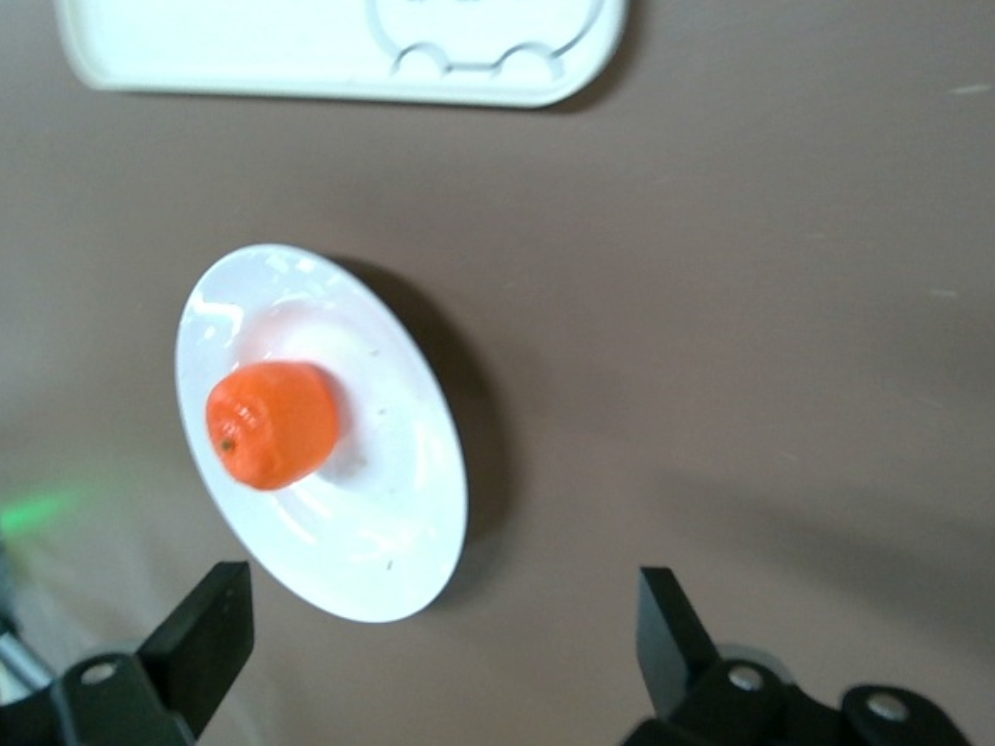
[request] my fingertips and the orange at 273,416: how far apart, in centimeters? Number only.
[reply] 21.4
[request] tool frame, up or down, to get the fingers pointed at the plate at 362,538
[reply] down
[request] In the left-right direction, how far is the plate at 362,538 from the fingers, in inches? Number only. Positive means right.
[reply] -2.6
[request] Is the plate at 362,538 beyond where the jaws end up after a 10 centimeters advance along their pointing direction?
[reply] Yes
